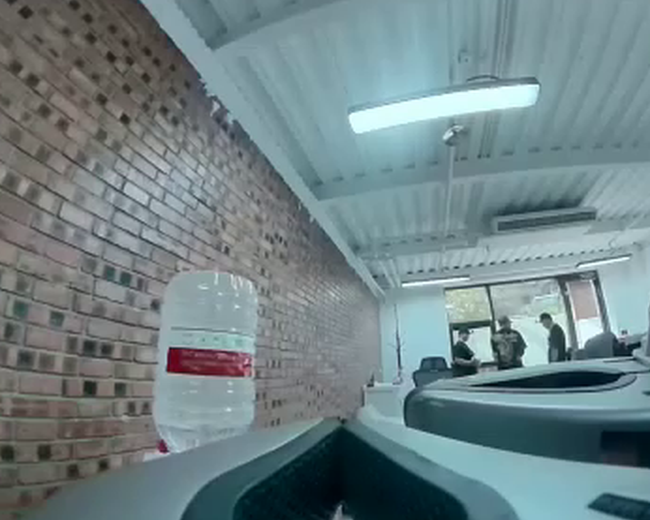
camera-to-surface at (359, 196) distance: 2.7 m
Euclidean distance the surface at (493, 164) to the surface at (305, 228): 1.9 m
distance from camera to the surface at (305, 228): 2.4 m
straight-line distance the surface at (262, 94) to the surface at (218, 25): 0.6 m
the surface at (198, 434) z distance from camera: 0.5 m
